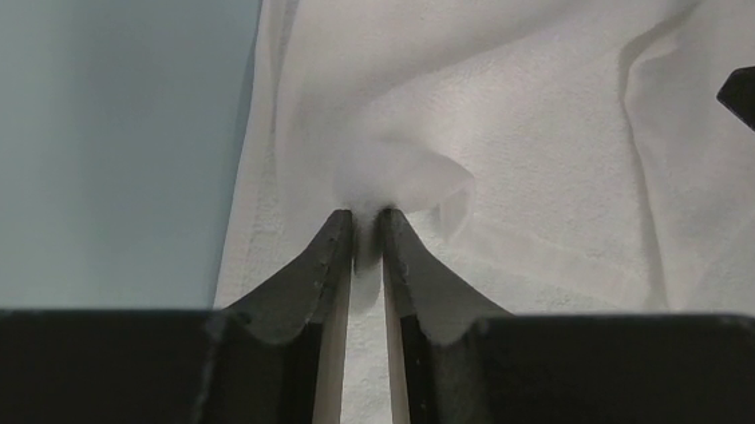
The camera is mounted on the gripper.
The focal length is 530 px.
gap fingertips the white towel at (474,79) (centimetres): 7.0
